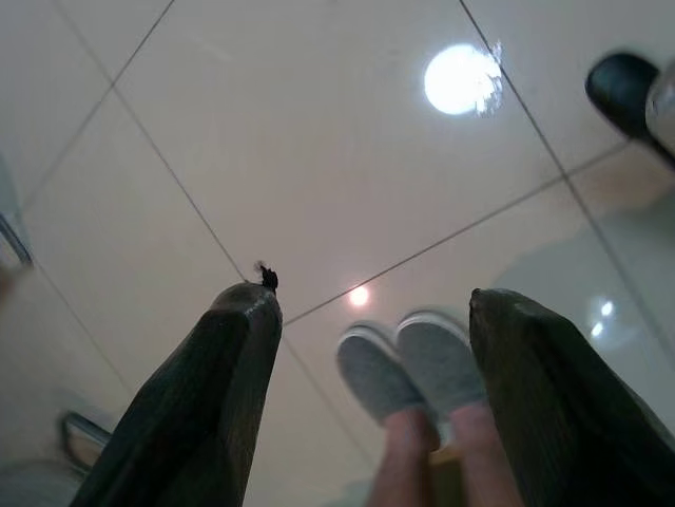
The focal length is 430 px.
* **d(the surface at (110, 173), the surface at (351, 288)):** 569 mm
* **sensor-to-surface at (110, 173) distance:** 892 mm
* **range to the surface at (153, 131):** 816 mm
